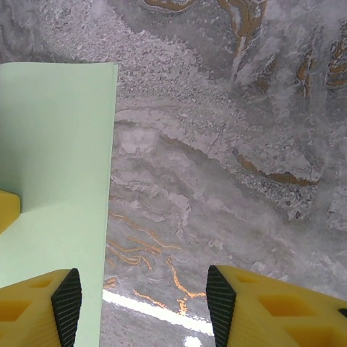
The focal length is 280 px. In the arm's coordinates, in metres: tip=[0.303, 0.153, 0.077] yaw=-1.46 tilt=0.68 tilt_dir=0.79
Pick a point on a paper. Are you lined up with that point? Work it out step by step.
Paper: pixel (53, 145)
Where the gripper would land if lowered vertically: (198, 246)
Gap right in the picture ~ -0.099 m
Gap up in the picture ~ 0.064 m
Picture right, in the arm's axes = (cos(yaw), sin(yaw)) = (cos(-1.46), sin(-1.46)) = (0.111, -0.994)
Picture up, in the arm's axes = (-sin(yaw), cos(yaw)) = (0.994, 0.111)
Move = gap right * picture right + gap up * picture up = -0.099 * (0.111, -0.994) + 0.064 * (0.994, 0.111) = (0.053, 0.106) m
New position = tip + move = (0.303, 0.153) + (0.053, 0.106) = (0.356, 0.259) m
Distance to move = sqrt(0.053**2 + 0.106**2) = 0.119 m
Lined up (within 0.02 m)? 0.119 >= 0.02, so no
